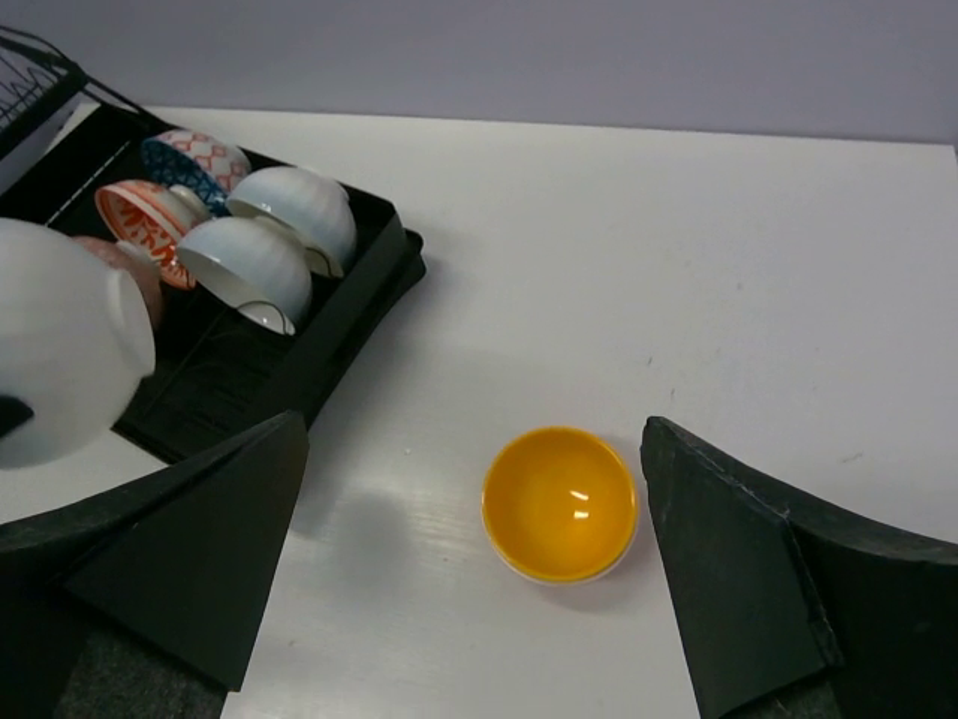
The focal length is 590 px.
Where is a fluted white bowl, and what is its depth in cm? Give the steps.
Pixel: (247, 261)
Edges: (196, 226), (309, 302)
Size in the image = √((309 - 196)² + (302 - 226)²) = 136 px
True size ≈ 10.4 cm
Distance = focal length · true size / size in the image = 590 · 10.4 / 136 = 45.1 cm
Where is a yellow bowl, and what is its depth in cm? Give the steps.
Pixel: (560, 505)
Edges: (482, 504), (636, 504)
Size in the image = 636 - 482 = 154 px
True size ≈ 11.1 cm
Distance = focal length · true size / size in the image = 590 · 11.1 / 154 = 42.5 cm
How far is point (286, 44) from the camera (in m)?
0.674
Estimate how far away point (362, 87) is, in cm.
70.7
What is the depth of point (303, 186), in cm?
48.9
